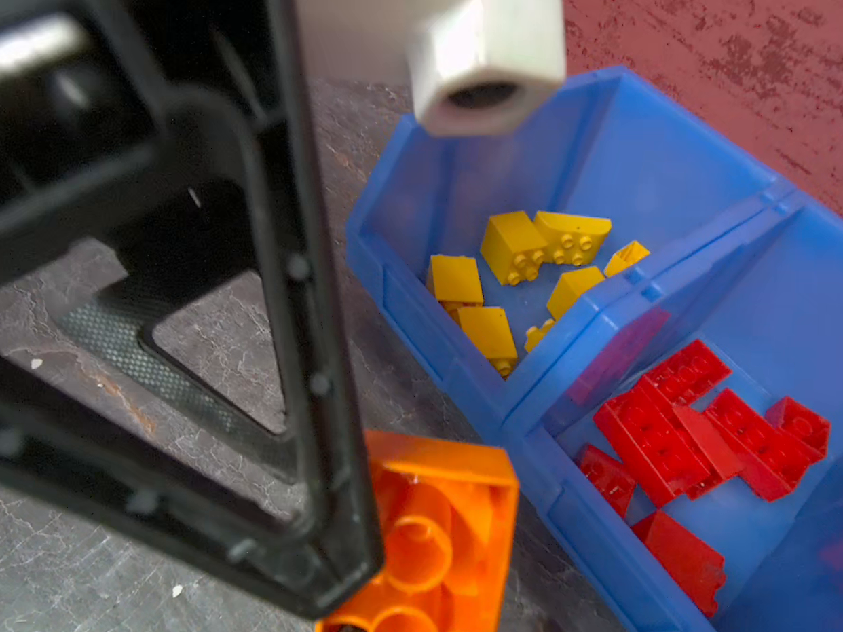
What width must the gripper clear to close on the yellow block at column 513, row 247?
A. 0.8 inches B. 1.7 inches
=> B
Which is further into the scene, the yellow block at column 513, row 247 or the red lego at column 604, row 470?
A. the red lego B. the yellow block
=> B
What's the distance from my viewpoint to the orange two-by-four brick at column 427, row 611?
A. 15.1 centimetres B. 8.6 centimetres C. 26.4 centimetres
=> B
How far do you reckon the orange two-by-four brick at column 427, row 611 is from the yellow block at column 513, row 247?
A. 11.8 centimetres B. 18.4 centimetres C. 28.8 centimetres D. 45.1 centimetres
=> C
